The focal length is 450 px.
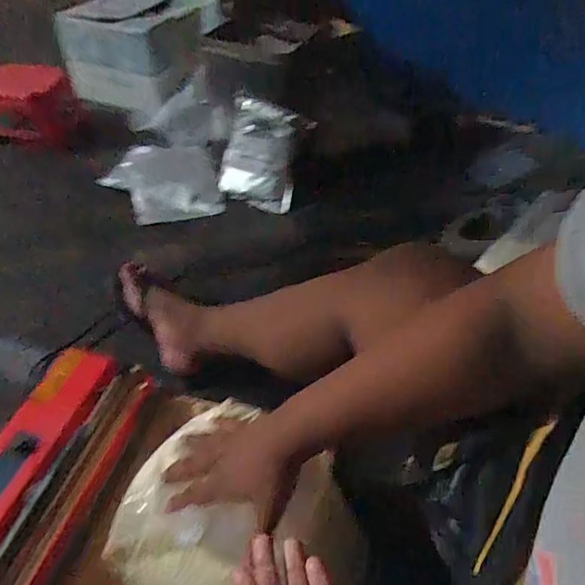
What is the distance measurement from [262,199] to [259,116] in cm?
19.6

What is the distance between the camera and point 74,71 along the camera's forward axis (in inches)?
58.94

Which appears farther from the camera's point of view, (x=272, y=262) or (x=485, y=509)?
(x=272, y=262)

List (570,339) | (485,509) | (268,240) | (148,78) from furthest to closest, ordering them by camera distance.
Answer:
(148,78) > (268,240) > (485,509) > (570,339)

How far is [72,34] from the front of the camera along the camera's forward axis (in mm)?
1346

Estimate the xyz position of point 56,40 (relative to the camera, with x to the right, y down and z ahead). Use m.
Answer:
(-0.744, -0.791, 1.430)

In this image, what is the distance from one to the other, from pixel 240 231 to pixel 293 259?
0.145 meters

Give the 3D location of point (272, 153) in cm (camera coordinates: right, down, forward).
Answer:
(-4.8, -33.8, 110.7)

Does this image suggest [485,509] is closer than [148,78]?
Yes

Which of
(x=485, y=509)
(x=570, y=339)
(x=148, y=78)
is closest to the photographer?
(x=570, y=339)

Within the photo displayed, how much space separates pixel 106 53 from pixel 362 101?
2.550ft

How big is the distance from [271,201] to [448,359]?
31.09 inches

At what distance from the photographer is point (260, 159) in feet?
3.691

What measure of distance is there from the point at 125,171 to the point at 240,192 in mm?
301

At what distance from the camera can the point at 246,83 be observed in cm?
111.9

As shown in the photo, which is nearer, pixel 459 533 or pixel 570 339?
pixel 570 339

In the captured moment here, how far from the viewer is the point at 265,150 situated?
1111 mm

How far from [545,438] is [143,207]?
990mm

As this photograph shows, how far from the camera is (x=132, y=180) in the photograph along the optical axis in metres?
1.149

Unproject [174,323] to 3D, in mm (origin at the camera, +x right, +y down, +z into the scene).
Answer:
(-205, 54, 792)

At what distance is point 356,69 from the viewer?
3.468ft

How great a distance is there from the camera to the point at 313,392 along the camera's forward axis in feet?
1.528

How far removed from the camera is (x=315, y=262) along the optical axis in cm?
110.9
